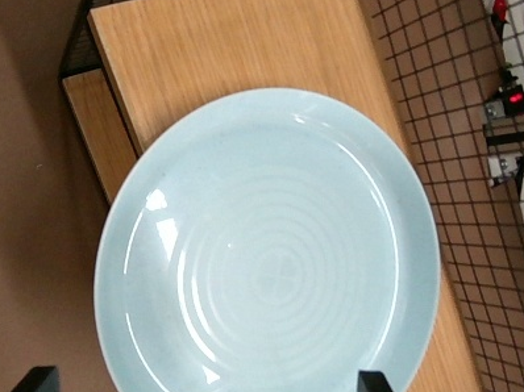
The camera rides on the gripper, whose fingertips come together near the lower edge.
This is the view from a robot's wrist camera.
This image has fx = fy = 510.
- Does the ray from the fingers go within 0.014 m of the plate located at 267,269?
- no
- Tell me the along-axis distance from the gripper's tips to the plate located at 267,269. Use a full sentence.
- The plate located at 267,269 lies ahead of the gripper tips, along the gripper axis, by 0.090 m.
